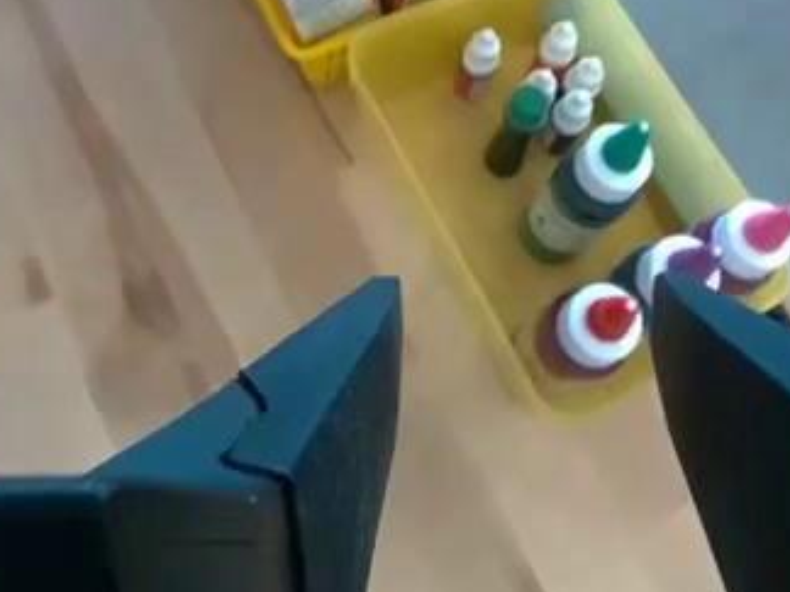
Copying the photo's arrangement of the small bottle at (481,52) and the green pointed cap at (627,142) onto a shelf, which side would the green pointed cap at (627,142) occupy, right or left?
Right.

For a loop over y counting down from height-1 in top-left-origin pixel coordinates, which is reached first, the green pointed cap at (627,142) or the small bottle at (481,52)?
The green pointed cap.

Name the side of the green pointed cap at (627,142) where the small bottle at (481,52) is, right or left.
Left.

